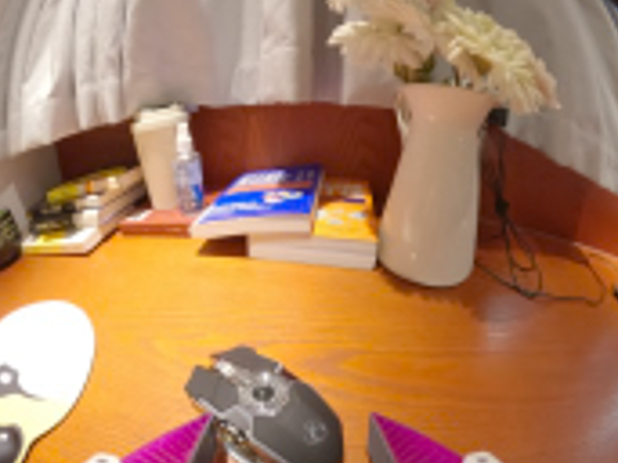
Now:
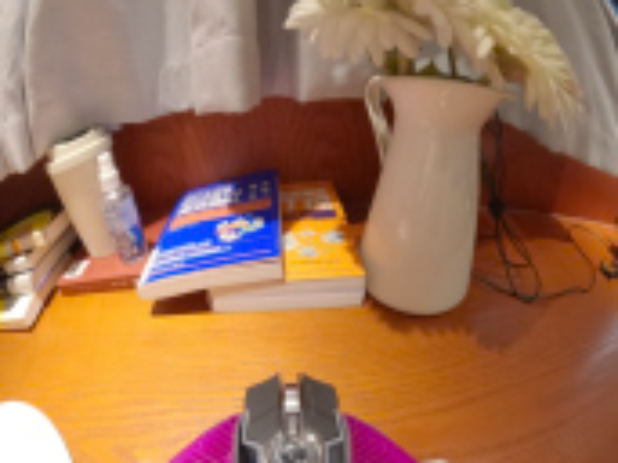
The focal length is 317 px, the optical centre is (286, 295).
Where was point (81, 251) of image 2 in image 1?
[146, 204]
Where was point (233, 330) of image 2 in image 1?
[261, 272]
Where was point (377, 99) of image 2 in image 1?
[406, 109]
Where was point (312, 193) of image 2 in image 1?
[350, 186]
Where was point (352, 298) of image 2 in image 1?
[365, 262]
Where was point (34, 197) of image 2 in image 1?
[112, 155]
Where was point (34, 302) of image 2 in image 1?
[95, 233]
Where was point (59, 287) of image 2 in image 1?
[120, 228]
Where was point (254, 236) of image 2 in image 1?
[292, 202]
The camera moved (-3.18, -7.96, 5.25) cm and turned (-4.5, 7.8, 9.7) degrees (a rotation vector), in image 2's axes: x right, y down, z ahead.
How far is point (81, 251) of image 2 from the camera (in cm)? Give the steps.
Match in image 1: (146, 204)
Lens distortion: too large to triangulate
Estimated depth ≈ 38.9 cm
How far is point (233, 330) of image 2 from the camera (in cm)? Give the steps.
Match in image 1: (261, 272)
Lens distortion: small
Corrected for the turn = (261, 272) rotated by (4.5, -7.8, -9.7) degrees = (211, 255)
Parallax in y = 255 − 330 = -75 px
Pixels from centre = 255 − 295 = -40 px
Depth = (focal length × move down − pixels from centre × move ahead) / parallax = (317 × (-7.96) − (-40) × 5.25) / (-75) = (-2523.32 − (-210)) / (-75) = -2313.32 / (-75) = 30.8 cm
